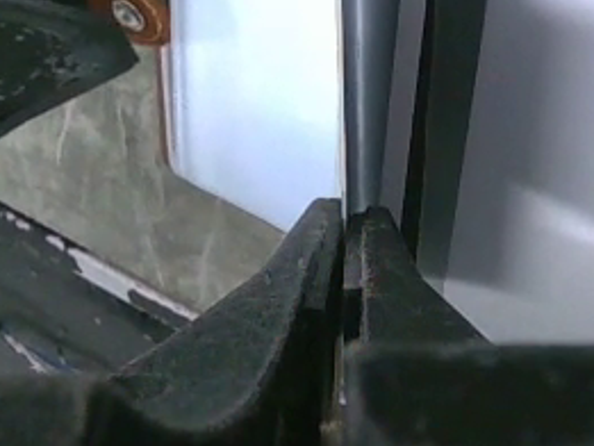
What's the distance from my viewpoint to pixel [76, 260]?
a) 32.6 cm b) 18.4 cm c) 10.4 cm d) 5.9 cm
a
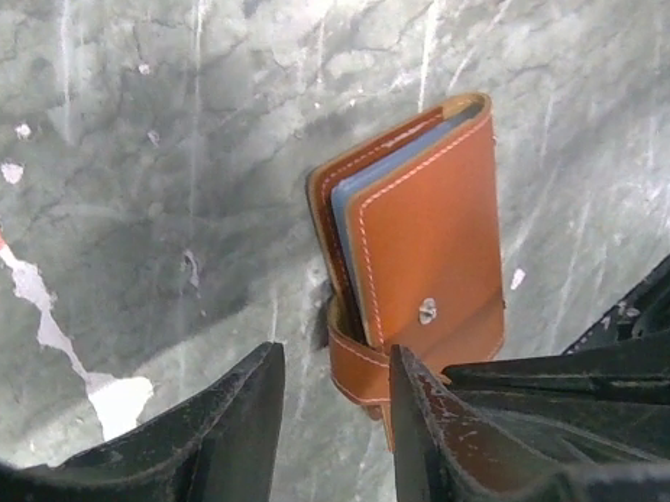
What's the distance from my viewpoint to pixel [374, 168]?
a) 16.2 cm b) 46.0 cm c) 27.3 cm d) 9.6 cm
a
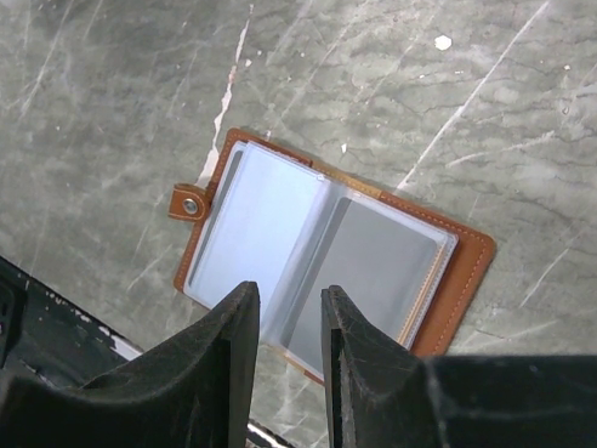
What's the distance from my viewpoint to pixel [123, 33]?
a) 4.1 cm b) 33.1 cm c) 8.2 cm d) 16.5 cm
b
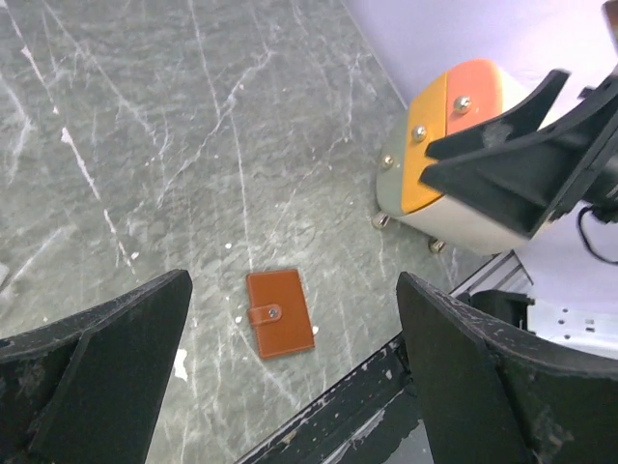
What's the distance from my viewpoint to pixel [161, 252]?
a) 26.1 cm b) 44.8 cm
b
